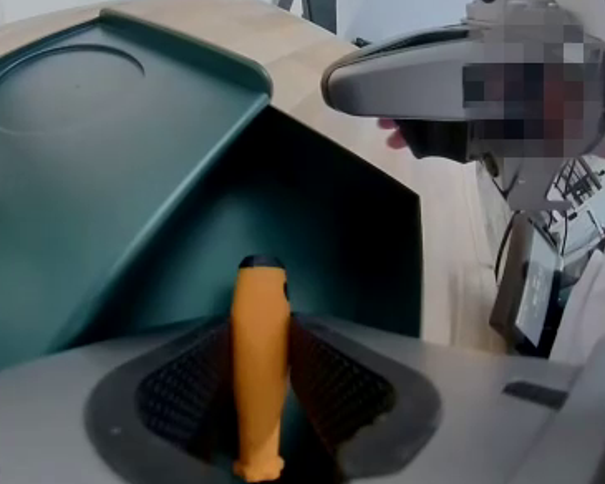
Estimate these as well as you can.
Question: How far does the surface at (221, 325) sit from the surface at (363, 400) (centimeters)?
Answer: About 6.2 centimeters.

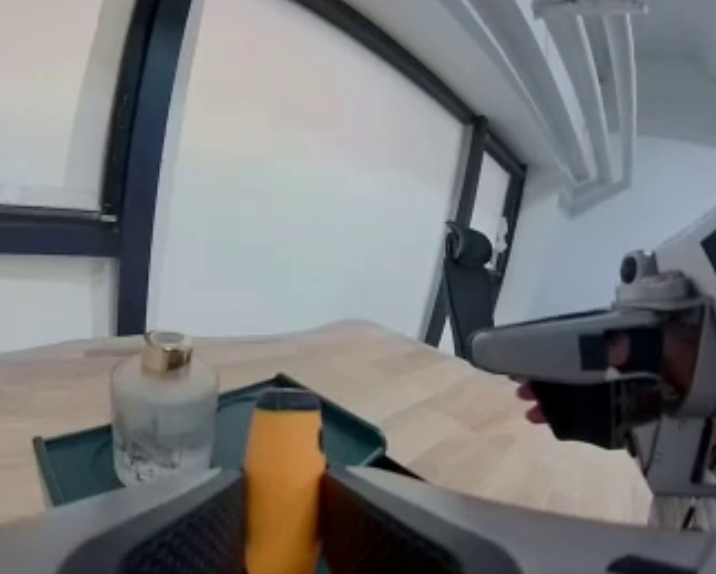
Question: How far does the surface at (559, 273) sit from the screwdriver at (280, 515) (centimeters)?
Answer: About 308.6 centimeters.

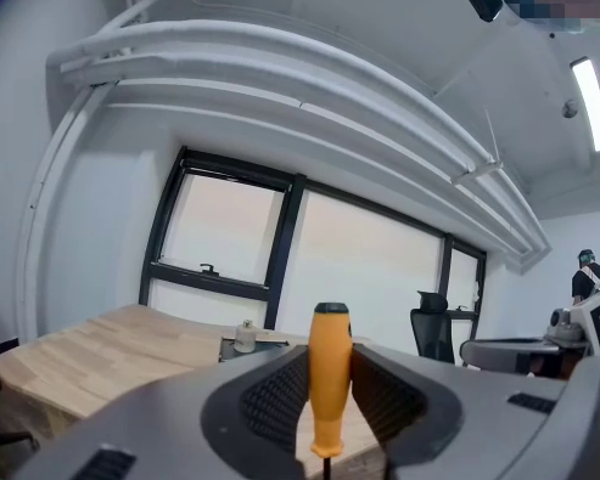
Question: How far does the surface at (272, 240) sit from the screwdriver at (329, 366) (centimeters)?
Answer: About 119.8 centimeters.

